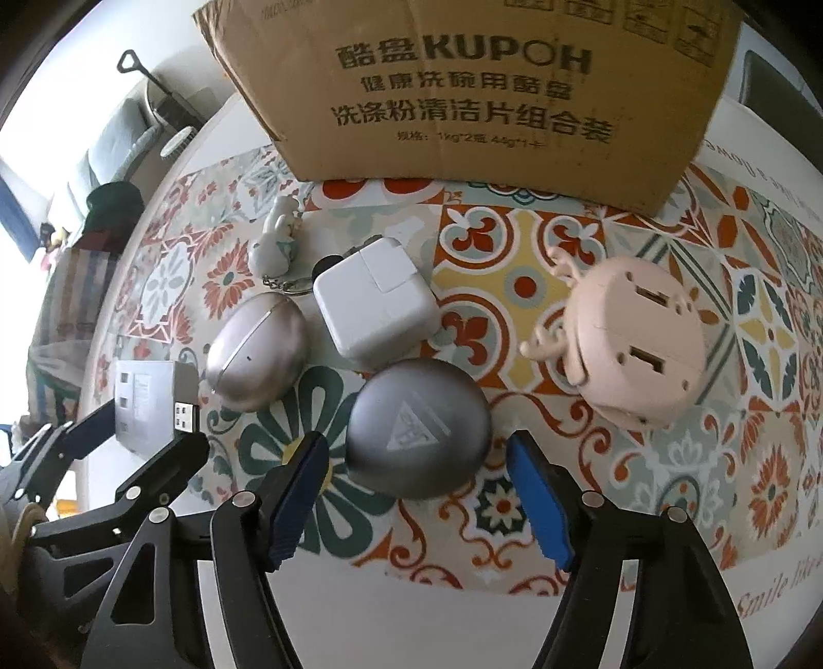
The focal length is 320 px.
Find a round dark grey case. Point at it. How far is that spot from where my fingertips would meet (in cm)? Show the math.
Where the fingertips would meet: at (419, 442), depth ≈ 12.9 cm
Round dark grey case: at (418, 435), depth ≈ 10.5 cm
Forward = object depth - fingertip depth = 10.5 - 12.9 = -2.4 cm
Right of the fingertips ≈ 0.0 cm
Down from the fingertips ≈ -0.9 cm
Straight-line distance = √(forward² + right² + down²) = √((-2.4)² + 0.0² + (-0.9)²) = 2.6 cm
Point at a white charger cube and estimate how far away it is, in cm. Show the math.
Position in the image: (378, 307)
Opposite edges: (330, 332), (423, 277)
Size in the image = √((423 - 330)² + (332 - 277)²) = 108 px
True size ≈ 4.3 cm
Distance = focal length · true size / size in the image = 320 · 4.3 / 108 = 12.7 cm
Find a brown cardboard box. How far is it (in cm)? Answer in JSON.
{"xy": [535, 126], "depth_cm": 10.6}
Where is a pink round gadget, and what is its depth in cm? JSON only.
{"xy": [630, 345], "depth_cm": 9.1}
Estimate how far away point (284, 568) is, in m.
0.12
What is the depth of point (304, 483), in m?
0.09
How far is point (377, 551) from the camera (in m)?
0.12
